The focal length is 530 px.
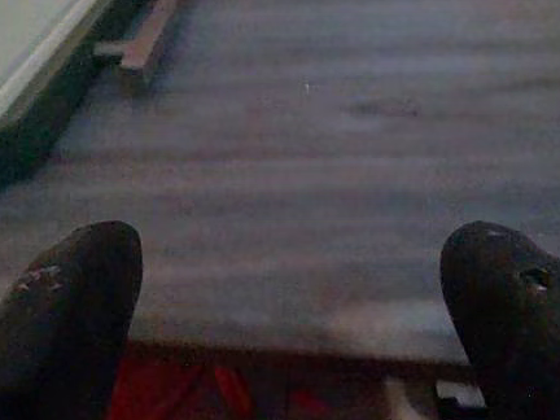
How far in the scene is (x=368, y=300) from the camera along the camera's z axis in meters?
0.155

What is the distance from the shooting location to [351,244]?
0.171 m

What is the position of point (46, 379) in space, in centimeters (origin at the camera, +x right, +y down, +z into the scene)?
(-2.8, 2.0, 6.1)

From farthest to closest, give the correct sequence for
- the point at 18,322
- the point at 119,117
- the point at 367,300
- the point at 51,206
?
the point at 119,117
the point at 51,206
the point at 367,300
the point at 18,322

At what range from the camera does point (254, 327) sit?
148 millimetres

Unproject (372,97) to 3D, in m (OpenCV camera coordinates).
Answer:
(0.042, -0.051, 0.242)

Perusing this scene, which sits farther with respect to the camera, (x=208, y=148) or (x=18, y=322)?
(x=208, y=148)

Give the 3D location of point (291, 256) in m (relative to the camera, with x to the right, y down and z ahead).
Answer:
(0.003, 0.015, 0.167)

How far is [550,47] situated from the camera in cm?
28.2

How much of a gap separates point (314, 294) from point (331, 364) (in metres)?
0.022

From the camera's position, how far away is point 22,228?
0.175 metres

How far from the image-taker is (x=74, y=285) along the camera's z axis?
72 mm

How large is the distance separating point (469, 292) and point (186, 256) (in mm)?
97

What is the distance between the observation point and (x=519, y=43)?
0.934 ft

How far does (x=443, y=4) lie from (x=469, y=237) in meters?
0.274

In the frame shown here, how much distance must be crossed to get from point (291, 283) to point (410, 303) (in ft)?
0.115

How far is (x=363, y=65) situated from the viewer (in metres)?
0.266

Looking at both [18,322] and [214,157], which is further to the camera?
[214,157]

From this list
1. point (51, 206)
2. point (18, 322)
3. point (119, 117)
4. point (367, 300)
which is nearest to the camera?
point (18, 322)

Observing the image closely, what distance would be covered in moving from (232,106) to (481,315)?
0.170 metres

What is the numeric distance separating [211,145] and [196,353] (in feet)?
0.312

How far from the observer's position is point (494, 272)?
8.6cm

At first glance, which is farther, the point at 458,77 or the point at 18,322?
the point at 458,77
